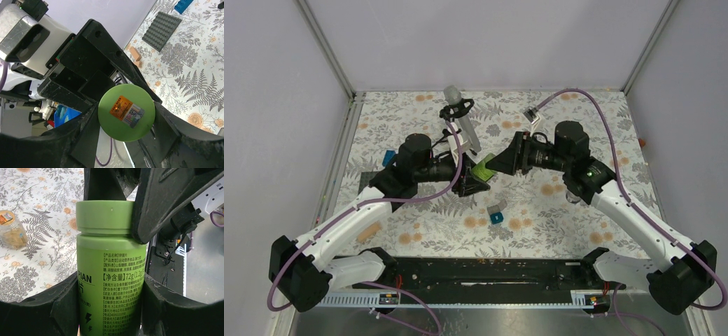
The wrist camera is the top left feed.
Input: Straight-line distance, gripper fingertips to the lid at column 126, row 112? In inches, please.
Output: 1.0
